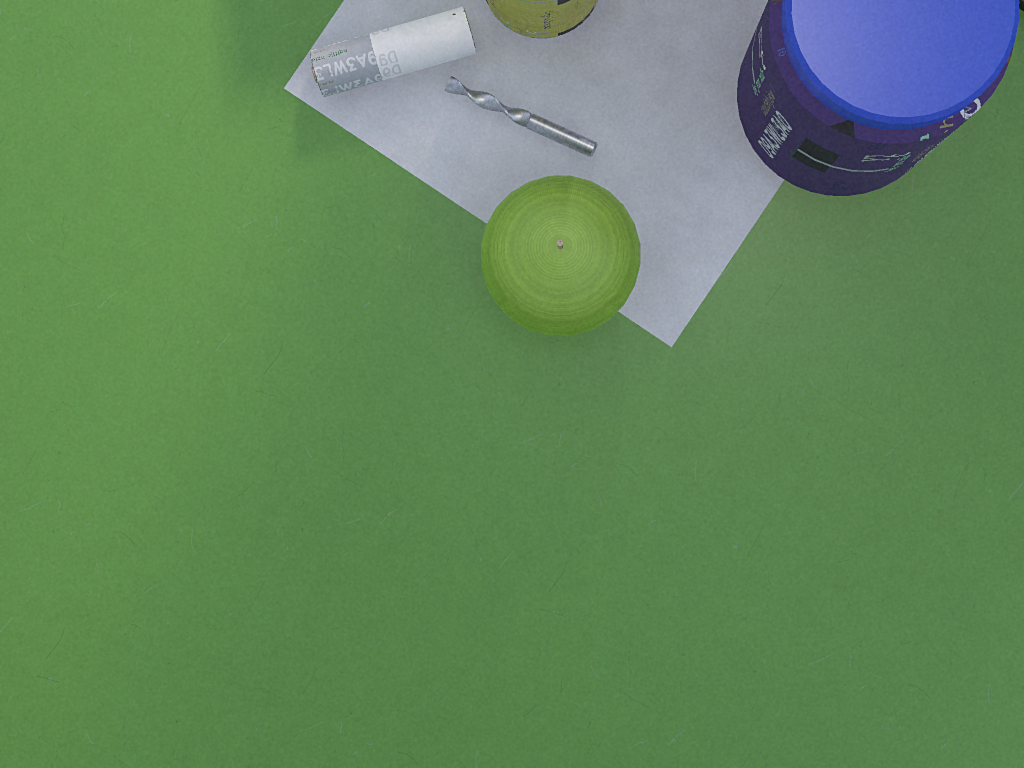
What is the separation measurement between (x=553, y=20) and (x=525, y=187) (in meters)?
0.075

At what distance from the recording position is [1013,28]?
596mm

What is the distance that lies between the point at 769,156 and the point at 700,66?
0.188 ft

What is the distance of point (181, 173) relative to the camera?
0.750 metres

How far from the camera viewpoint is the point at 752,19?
74.4 cm

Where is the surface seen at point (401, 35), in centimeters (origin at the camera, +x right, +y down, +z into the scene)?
(-4.8, -15.0, 72.9)

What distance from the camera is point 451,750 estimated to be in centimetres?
73.3

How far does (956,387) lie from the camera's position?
734 mm

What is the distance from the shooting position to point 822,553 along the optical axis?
73.2cm

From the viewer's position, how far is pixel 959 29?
596 mm

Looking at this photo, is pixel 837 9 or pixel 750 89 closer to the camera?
pixel 837 9

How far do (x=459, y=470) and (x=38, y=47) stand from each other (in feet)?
0.876

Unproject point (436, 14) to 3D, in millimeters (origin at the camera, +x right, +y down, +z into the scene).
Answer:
(-33, -161, 734)

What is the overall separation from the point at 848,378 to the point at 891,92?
17.2 centimetres

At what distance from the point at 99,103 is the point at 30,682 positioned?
0.258 metres

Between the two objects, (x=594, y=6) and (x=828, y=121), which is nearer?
(x=828, y=121)

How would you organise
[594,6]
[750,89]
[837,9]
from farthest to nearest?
[594,6], [750,89], [837,9]

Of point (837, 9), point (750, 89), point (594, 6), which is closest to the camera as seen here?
point (837, 9)

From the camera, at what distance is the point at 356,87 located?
0.739 m

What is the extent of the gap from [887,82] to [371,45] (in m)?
0.238

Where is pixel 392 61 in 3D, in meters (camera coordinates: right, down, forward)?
(-0.052, -0.139, 0.730)

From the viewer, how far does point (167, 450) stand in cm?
74.4

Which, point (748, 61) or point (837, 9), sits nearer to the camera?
point (837, 9)
